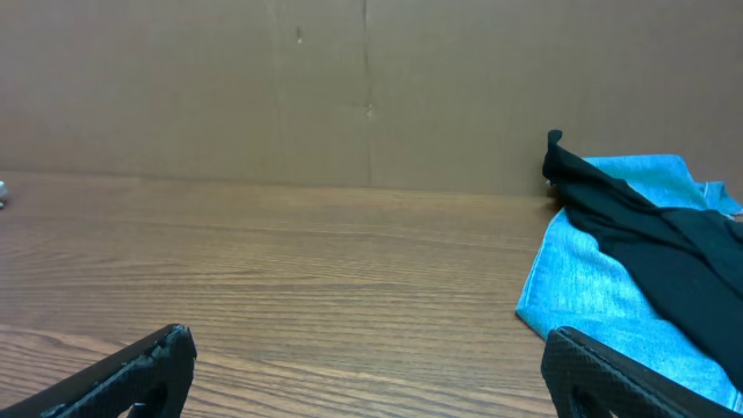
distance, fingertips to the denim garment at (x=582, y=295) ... 0.351 m
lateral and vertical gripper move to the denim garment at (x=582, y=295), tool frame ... right by 0.210 m / down by 0.162 m
